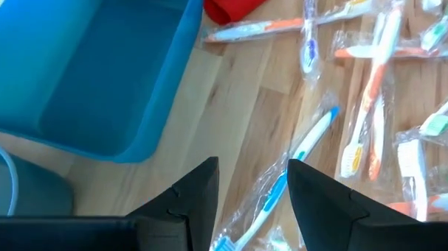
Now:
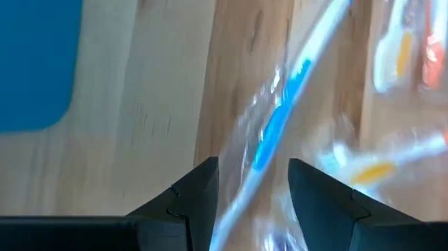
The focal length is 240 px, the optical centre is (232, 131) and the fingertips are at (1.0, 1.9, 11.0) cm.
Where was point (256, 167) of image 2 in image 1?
[264, 209]
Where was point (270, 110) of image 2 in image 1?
[277, 176]
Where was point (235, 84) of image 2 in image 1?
[257, 158]
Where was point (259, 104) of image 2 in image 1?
[271, 172]
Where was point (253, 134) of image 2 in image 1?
[265, 190]
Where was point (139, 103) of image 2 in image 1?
[197, 158]
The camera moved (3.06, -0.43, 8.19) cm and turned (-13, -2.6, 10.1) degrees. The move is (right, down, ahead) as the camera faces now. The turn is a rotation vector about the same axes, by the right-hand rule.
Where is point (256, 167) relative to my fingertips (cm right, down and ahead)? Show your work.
Match in image 1: (264, 209)
Lens distortion: small
Corrected for the turn = (264, 209) rotated by (13, 2.6, -10.1) degrees = (282, 145)
Shift in x = 282 − 256 = 26 px
Pixels from centre = 282 − 232 = 50 px
Depth = (focal length × move right − pixels from centre × move ahead) ÷ shift = (240 × 3.06 − 50 × 8.19) ÷ 26 = (734.4 − 409.5) ÷ 26 = 324.9 ÷ 26 = 12.5 cm
Right of the camera = (x − centre x) × depth ÷ focal length = (256 − 232) × 12.5 ÷ 240 = 1.2 cm
Down from the camera = (y − centre y) × depth ÷ focal length = (167 − 131) × 12.5 ÷ 240 = 1.9 cm
From the fingertips = (right, down, depth) − fingertips = (1.2, 1.9, 12.5) − (1.0, 1.9, 11.0) = (0.2, 0.0, 1.5) cm
Between the fingers? maybe
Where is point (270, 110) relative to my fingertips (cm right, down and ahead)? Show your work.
Match in image 1: (277, 176)
Lens distortion: small
Corrected for the turn = (277, 176) rotated by (13, 2.6, -10.1) degrees = (290, 112)
Shift in x = 290 − 270 = 20 px
Pixels from centre = 290 − 232 = 58 px
Depth = (focal length × move right − pixels from centre × move ahead) ÷ shift = (240 × 3.06 − 58 × 8.19) ÷ 20 = (734.4 − 475.02) ÷ 20 = 259.38 ÷ 20 = 13.0 cm
Right of the camera = (x − centre x) × depth ÷ focal length = (270 − 232) × 13.0 ÷ 240 = 2.1 cm
Down from the camera = (y − centre y) × depth ÷ focal length = (110 − 131) × 13.0 ÷ 240 = -1.1 cm
From the fingertips = (right, down, depth) − fingertips = (2.1, -1.1, 13.0) − (1.0, 1.9, 11.0) = (1.1, -3.0, 2.0) cm
Between the fingers? no
